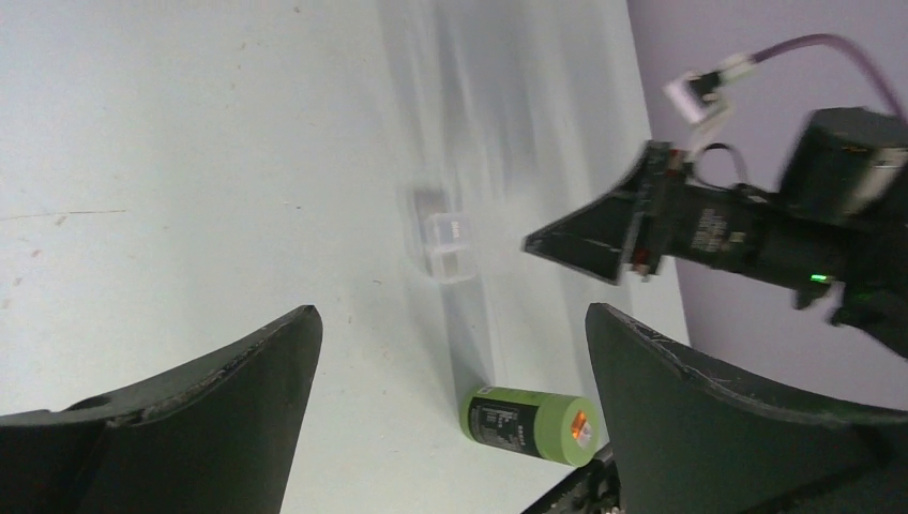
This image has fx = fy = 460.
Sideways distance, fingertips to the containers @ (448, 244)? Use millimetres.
left by 6 mm

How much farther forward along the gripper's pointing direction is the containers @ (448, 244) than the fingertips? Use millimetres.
about 185 mm

